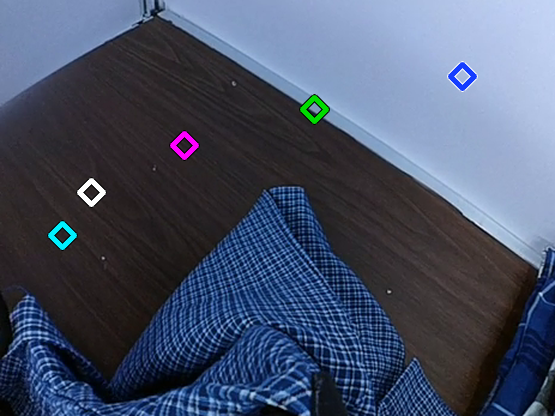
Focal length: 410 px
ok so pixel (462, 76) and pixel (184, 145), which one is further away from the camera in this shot Pixel (184, 145), by depth.
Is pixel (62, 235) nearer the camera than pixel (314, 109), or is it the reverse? Looks like pixel (62, 235).
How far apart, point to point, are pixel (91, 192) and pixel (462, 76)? 39.0 cm
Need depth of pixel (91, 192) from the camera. I'd estimate 38.7 cm.
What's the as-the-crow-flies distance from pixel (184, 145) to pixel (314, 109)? About 16.9 cm apart.
